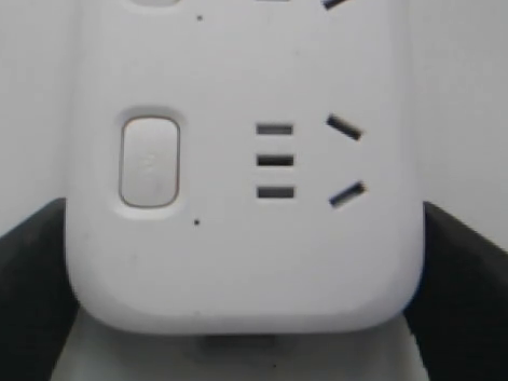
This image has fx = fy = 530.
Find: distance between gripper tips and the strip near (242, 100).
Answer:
roughly 4.2 centimetres
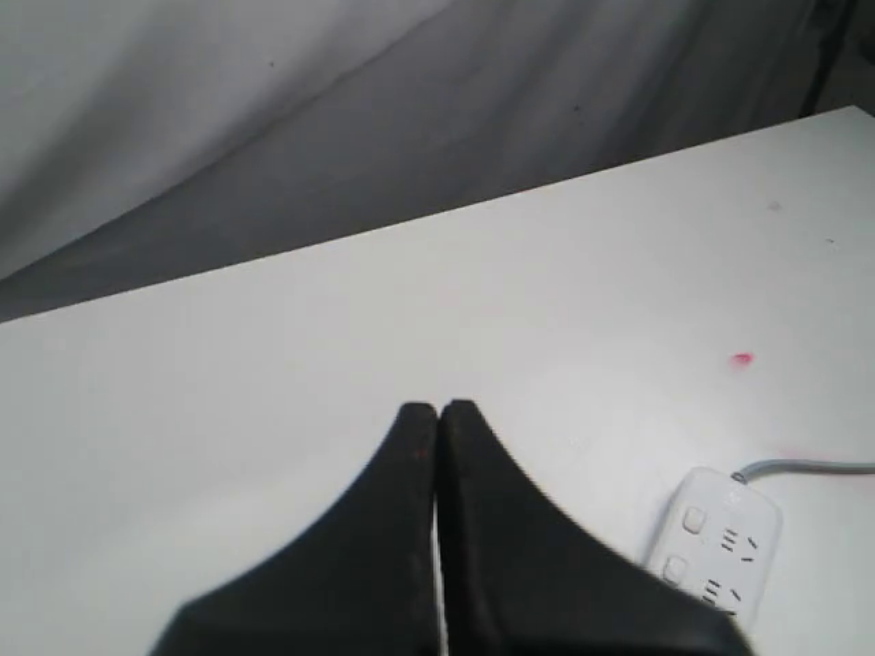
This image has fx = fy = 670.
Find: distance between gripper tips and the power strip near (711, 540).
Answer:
roughly 44.1 centimetres
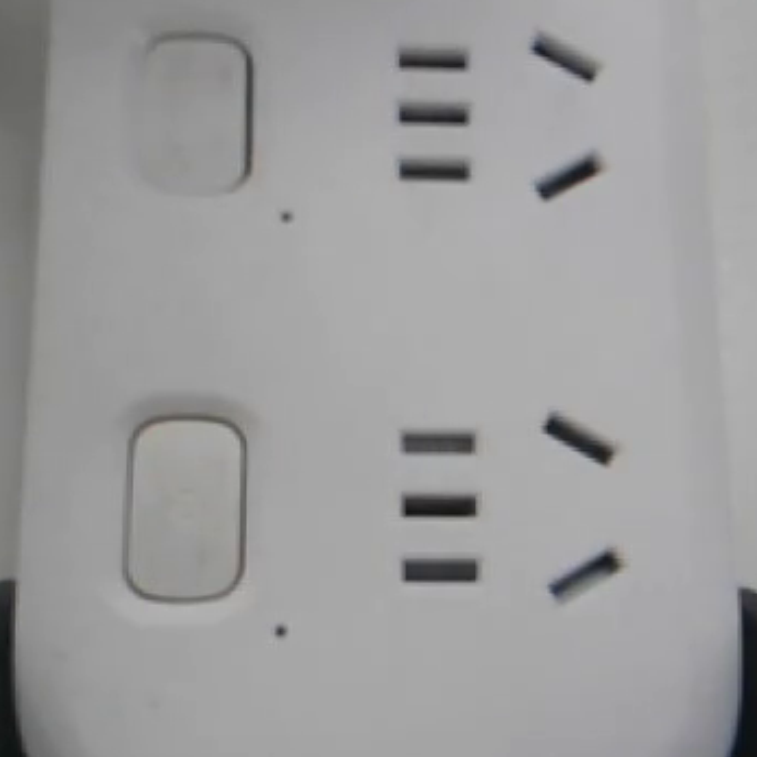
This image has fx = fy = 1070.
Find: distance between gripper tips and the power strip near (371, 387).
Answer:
roughly 4.3 centimetres
